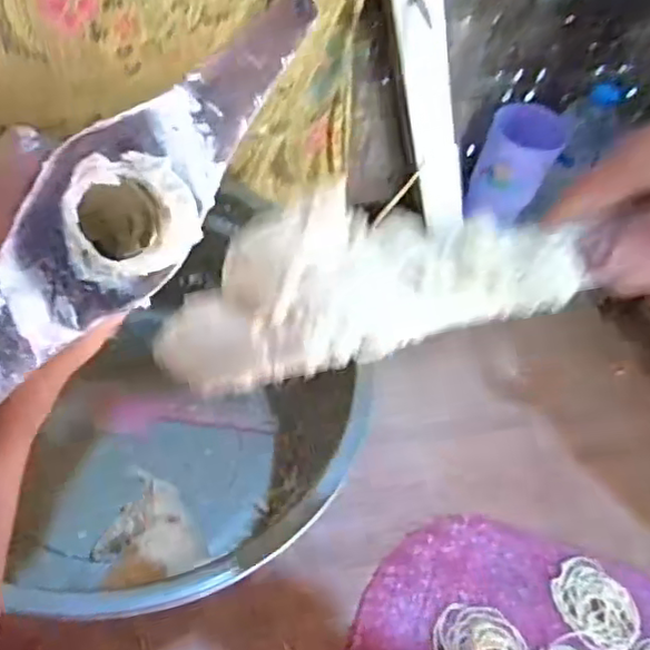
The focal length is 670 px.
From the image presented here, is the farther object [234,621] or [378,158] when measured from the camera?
[378,158]

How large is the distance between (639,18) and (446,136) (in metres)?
0.297

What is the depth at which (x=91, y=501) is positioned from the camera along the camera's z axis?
1.876 feet

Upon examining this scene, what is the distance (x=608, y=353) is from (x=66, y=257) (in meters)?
0.706

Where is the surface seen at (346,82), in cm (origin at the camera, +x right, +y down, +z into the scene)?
(1.5, -24.4, 72.1)

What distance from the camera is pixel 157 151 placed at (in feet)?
0.940

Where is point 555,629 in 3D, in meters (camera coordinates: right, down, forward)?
(0.195, 0.267, 0.593)

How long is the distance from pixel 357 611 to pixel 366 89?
61.5cm

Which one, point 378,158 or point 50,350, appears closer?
point 50,350

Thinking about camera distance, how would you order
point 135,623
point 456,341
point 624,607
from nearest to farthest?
1. point 135,623
2. point 624,607
3. point 456,341

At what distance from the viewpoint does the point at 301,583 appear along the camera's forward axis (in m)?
0.567

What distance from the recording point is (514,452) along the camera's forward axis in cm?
69.1

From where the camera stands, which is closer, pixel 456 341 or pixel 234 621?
pixel 234 621

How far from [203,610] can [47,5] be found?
0.506m

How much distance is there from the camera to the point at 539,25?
869mm

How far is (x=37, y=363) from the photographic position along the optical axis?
24.0 centimetres

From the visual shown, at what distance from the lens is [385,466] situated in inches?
25.81

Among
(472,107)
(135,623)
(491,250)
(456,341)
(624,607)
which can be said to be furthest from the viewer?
(472,107)

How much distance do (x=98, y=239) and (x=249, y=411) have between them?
1.325 feet

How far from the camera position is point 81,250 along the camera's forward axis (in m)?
0.255

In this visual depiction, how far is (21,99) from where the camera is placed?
0.574m

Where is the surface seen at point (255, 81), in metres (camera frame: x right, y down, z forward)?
(-0.036, -0.113, 0.324)

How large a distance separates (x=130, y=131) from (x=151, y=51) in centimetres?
35.5
